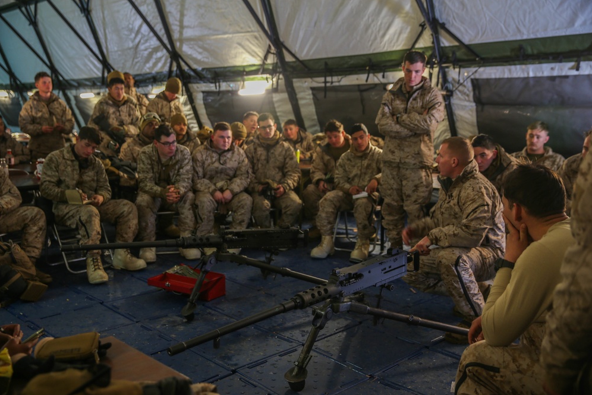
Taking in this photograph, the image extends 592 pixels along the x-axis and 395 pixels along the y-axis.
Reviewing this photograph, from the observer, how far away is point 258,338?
3.86 m

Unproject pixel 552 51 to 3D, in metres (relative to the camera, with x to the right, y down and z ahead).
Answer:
(3.27, -1.86, 6.59)

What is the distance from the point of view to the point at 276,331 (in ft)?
13.0

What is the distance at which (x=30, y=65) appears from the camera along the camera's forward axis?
13562 millimetres

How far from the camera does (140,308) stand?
4457mm

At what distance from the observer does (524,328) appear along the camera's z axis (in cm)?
196

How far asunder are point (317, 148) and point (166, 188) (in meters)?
2.28

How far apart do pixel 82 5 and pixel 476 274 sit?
10.3m

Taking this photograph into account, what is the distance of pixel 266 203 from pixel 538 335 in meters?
4.62

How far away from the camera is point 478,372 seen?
2146 mm

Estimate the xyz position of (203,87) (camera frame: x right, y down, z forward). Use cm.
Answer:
(-193, -230, 1078)

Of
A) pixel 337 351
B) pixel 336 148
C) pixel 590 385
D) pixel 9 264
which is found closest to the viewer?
pixel 590 385

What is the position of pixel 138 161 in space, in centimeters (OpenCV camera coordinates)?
(-188, -43, 619)

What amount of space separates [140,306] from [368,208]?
2813 millimetres

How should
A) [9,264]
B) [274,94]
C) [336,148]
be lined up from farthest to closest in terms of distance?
[274,94]
[336,148]
[9,264]

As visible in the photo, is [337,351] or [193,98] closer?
[337,351]

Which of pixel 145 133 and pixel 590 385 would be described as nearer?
pixel 590 385

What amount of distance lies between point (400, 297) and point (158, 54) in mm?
8166

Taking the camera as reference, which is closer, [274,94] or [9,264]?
[9,264]

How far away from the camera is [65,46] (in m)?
12.3

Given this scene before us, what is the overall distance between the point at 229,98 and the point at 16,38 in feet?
22.1

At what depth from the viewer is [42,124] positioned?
8328 millimetres

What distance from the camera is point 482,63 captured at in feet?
23.6
